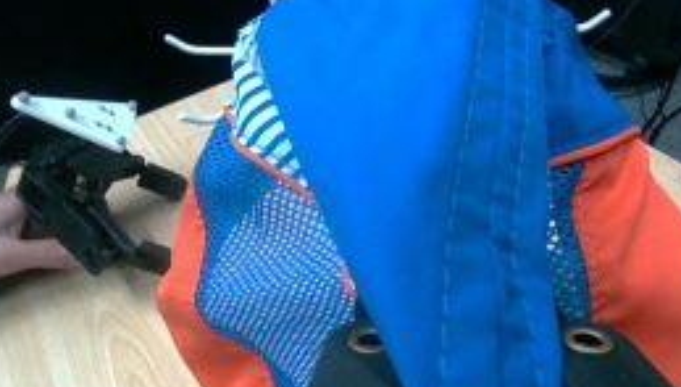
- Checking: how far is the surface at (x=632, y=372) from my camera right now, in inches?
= 2.6
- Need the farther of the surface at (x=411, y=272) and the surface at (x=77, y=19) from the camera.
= surface at (x=77, y=19)
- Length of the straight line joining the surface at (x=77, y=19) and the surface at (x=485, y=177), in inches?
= 59.7
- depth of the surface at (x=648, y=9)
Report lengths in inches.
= 64.5
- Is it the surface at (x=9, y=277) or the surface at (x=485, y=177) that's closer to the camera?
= surface at (x=485, y=177)
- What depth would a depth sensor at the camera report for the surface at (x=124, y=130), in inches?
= 16.8
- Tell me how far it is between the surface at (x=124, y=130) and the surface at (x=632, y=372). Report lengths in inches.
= 16.2
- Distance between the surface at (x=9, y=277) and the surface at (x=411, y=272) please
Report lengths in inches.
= 19.7
